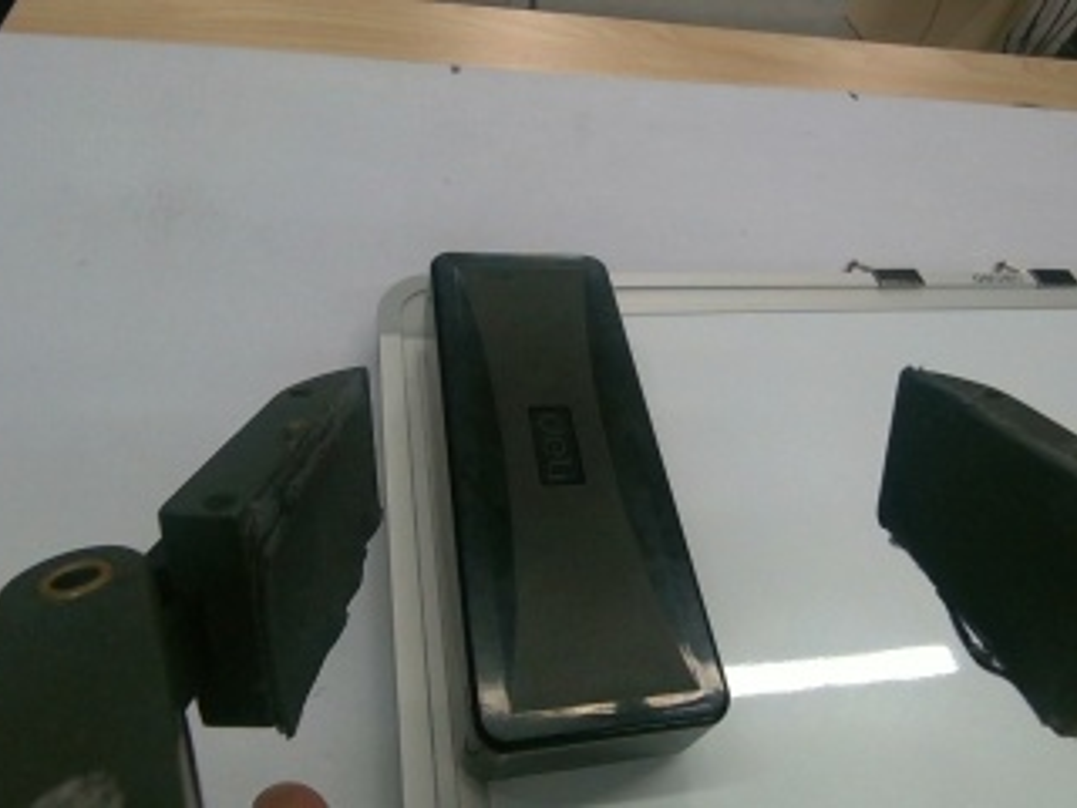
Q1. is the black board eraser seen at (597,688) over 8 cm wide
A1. No.

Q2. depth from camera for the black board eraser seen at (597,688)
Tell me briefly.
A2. The distance between the lens and the black board eraser seen at (597,688) is 134 mm.

